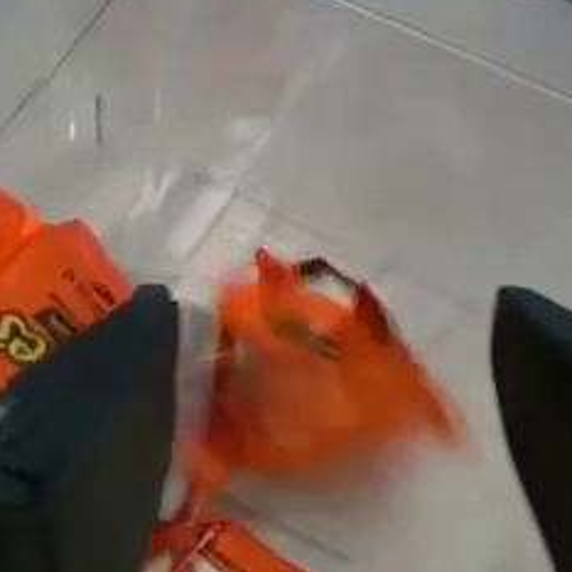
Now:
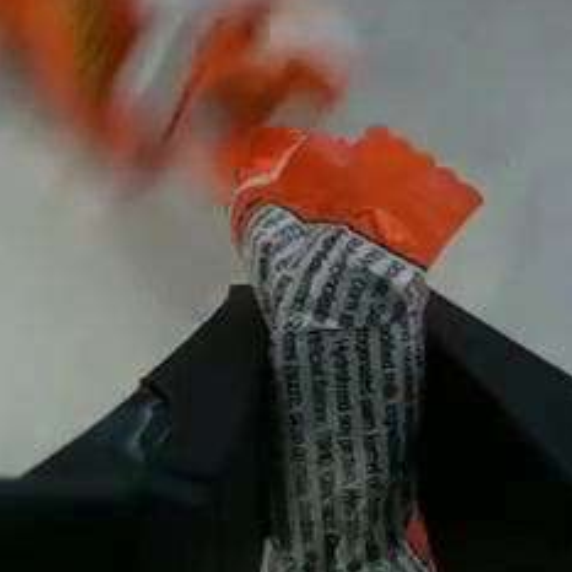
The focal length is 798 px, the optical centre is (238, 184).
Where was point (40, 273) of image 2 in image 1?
out of view
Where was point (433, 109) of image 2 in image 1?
hidden
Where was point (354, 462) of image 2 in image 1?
moved
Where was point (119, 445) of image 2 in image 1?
on the gripper
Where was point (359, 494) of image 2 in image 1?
moved
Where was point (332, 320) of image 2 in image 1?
moved
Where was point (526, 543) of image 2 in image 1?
on the gripper
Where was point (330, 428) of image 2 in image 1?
moved
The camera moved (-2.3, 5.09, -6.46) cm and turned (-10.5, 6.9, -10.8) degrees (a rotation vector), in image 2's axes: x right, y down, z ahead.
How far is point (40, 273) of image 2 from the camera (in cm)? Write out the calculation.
Same point in image 1: out of view, so can't triangulate
Estimated depth ≈ 25.1 cm
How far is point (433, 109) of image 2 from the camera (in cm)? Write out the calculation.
Same point in image 1: hidden, so can't triangulate
Estimated depth ≈ 33.6 cm
